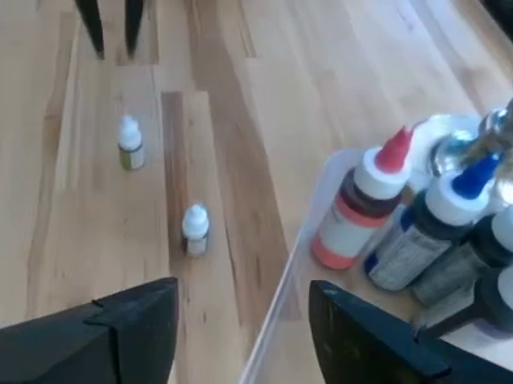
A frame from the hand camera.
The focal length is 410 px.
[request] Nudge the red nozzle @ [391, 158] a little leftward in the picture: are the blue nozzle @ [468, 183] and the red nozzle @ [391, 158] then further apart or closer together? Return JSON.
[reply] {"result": "further apart"}
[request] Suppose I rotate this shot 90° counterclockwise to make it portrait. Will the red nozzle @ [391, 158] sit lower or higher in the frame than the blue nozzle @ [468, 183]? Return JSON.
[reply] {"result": "lower"}
